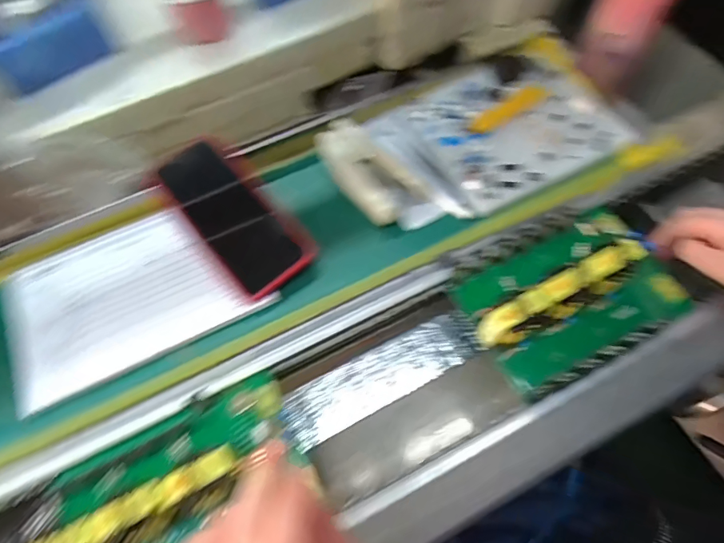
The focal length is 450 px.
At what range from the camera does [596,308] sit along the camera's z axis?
0.391 m

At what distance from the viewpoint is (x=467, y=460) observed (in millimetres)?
330

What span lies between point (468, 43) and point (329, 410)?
1.625ft

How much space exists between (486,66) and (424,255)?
23.0cm

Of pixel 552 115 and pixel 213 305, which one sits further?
pixel 552 115

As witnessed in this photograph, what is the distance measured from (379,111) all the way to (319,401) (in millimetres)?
311

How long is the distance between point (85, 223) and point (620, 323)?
19.36 inches

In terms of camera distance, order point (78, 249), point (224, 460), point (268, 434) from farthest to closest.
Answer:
1. point (78, 249)
2. point (268, 434)
3. point (224, 460)

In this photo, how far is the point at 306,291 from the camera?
1.314ft

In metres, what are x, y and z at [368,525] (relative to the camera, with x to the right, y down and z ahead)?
(0.005, 0.179, 0.315)

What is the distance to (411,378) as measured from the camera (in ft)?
1.568

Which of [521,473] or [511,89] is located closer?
[521,473]

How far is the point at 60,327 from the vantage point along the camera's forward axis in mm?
374

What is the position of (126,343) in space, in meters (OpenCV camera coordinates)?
(-0.197, 0.061, 0.374)

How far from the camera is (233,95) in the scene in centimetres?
50.9

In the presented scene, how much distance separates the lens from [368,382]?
47.7 centimetres

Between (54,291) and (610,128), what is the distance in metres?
0.543

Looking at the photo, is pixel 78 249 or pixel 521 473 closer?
pixel 521 473

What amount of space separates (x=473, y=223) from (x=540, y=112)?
15.2 cm

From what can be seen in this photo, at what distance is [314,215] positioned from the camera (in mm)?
421

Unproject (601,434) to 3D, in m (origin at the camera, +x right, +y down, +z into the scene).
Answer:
(0.179, 0.121, 0.334)

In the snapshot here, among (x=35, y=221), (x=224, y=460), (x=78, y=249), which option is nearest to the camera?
(x=224, y=460)

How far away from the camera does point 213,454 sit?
0.303 m
